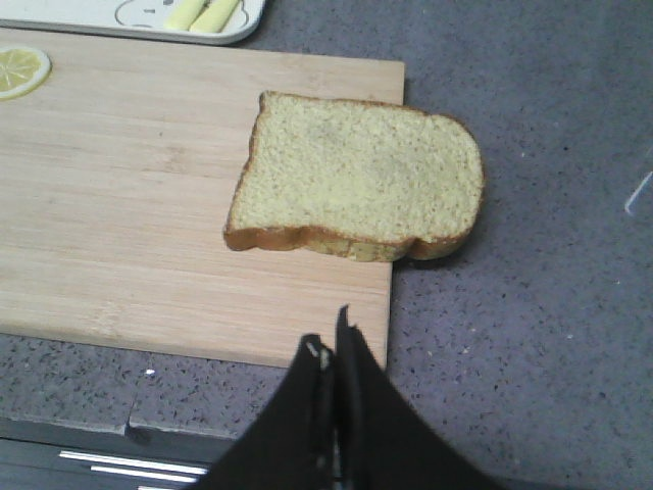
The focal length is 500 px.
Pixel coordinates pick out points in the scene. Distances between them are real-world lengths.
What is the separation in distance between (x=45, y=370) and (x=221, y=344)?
9.4 centimetres

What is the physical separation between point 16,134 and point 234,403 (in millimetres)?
233

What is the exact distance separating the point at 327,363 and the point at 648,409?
232 mm

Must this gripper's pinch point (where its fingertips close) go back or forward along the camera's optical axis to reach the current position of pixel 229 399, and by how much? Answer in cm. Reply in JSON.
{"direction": "forward", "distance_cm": 13.7}

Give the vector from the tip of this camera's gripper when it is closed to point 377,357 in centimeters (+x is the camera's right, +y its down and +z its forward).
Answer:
(2.4, 3.0, 13.5)

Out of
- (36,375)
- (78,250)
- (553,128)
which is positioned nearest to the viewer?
(36,375)

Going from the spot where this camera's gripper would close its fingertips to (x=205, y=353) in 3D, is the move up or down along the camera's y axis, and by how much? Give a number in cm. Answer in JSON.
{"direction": "down", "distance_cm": 3.0}

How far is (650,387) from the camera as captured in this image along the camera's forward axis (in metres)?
0.26

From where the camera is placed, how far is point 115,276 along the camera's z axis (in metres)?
0.28

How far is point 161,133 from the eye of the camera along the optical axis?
1.103ft

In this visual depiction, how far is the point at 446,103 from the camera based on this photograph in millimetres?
378

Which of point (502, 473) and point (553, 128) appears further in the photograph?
point (553, 128)

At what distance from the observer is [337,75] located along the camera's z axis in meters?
0.37

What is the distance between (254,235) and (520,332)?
0.506 feet

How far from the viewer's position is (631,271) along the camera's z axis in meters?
0.30

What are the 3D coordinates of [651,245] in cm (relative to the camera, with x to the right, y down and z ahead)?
(19.8, 0.7, 30.6)

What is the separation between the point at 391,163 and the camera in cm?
29.9

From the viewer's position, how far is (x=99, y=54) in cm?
38.1

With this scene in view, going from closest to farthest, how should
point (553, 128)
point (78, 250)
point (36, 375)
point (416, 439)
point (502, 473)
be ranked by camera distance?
point (416, 439) < point (502, 473) < point (36, 375) < point (78, 250) < point (553, 128)

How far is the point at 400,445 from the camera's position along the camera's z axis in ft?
0.23

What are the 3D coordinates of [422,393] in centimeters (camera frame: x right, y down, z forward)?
(5.1, 8.1, 25.6)

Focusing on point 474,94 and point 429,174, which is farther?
point 474,94

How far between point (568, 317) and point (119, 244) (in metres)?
0.25

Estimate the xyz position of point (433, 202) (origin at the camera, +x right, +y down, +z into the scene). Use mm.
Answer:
(62, -17, 284)

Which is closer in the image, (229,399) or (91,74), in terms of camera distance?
(229,399)

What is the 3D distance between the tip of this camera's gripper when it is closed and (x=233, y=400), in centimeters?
15.4

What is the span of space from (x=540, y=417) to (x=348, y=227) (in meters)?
0.13
